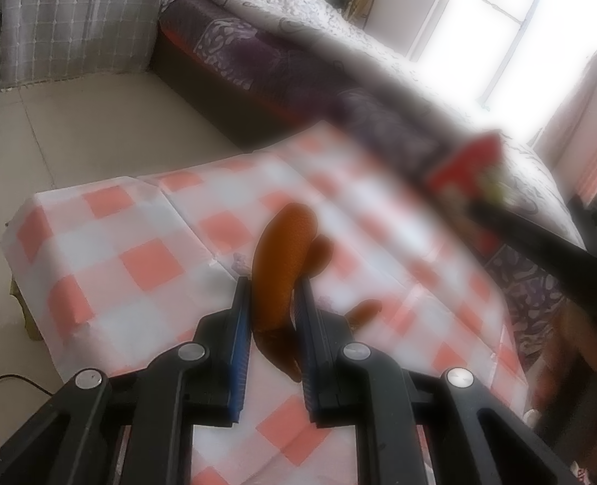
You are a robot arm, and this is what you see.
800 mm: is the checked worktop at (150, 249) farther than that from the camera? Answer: no
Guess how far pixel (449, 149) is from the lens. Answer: around 747 mm
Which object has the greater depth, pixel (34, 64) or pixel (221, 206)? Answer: pixel (34, 64)
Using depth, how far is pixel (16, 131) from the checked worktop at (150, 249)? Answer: around 783 mm
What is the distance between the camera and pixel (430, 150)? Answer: around 723 mm
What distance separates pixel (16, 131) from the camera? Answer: around 672 mm
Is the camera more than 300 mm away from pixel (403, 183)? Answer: yes
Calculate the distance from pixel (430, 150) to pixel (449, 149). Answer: around 70 mm
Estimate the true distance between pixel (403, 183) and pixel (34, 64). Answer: around 1239 mm
